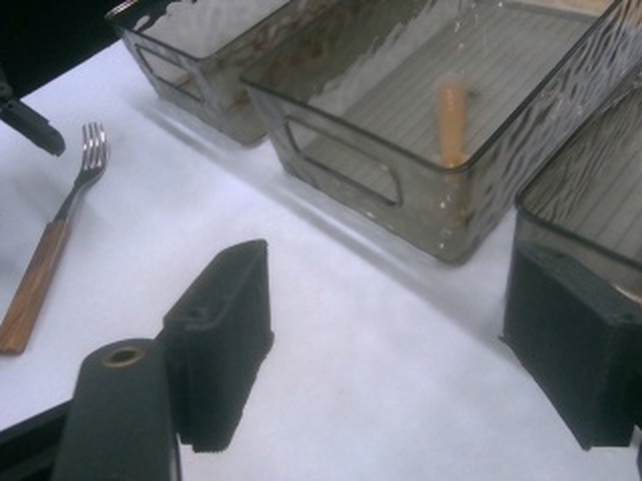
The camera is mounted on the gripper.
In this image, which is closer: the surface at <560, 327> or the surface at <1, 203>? surface at <560, 327>
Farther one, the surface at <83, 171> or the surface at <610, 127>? surface at <83, 171>
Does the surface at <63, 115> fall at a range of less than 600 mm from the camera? yep
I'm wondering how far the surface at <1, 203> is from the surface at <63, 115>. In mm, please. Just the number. 112
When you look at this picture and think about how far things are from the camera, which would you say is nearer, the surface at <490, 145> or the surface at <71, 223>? surface at <490, 145>
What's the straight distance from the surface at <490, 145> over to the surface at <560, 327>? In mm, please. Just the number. 119
